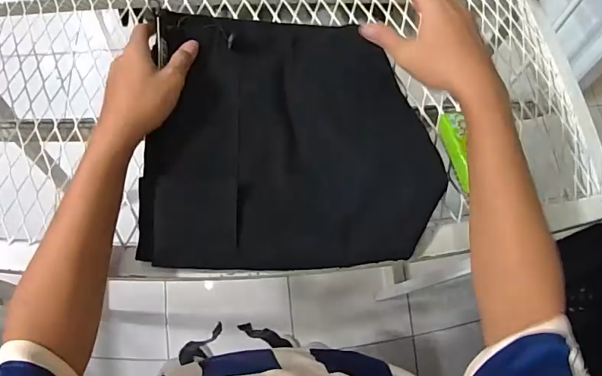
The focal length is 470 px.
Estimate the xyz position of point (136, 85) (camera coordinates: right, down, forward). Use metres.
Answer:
(-0.146, -0.087, 0.389)

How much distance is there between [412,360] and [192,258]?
1311mm

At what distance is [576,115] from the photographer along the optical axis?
571mm

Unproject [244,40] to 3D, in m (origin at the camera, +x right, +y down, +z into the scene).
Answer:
(-0.061, -0.160, 0.488)

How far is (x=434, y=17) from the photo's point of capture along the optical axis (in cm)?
37.9

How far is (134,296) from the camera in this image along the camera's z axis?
1.428 meters

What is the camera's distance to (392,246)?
1.490 ft

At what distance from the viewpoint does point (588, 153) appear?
0.551 meters

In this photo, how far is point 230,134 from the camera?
44.6 cm

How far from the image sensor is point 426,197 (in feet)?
1.528

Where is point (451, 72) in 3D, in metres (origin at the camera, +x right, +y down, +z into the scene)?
(0.128, -0.093, 0.372)

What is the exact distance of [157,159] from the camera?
1.400 ft

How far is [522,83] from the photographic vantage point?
0.574 metres
